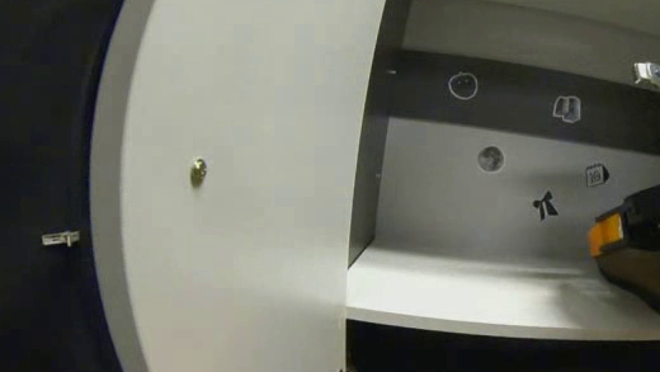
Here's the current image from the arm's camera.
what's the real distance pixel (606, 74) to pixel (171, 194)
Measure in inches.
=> 24.7
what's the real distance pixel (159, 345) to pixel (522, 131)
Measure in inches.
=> 22.4
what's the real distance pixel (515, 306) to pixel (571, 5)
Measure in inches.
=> 19.5
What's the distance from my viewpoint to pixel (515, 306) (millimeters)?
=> 354
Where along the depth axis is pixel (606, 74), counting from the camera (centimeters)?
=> 49.7
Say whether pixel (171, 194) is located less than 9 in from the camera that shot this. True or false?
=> true
